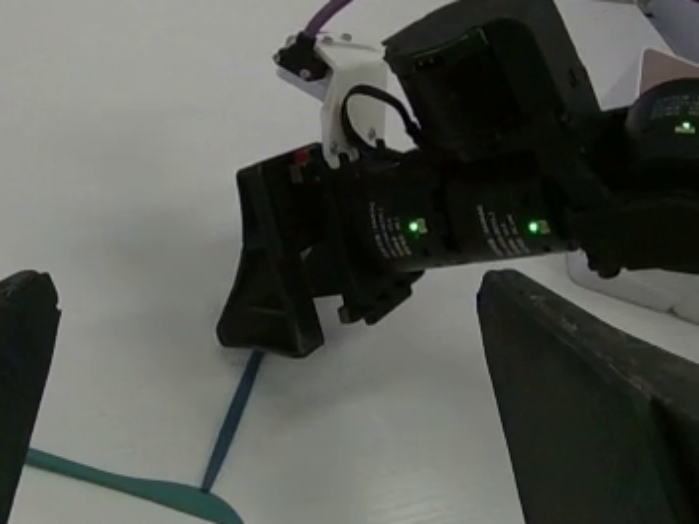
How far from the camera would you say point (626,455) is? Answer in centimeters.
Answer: 9 cm.
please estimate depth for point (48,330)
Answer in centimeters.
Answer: 15 cm.
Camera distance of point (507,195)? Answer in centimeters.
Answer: 35 cm.
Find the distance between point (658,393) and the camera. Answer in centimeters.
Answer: 9 cm.
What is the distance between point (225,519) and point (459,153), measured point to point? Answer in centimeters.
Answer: 23 cm.
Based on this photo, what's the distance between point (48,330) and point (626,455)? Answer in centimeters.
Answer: 10 cm.
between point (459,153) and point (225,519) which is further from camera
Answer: Point (225,519).
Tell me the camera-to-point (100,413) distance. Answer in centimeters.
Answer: 42 cm.
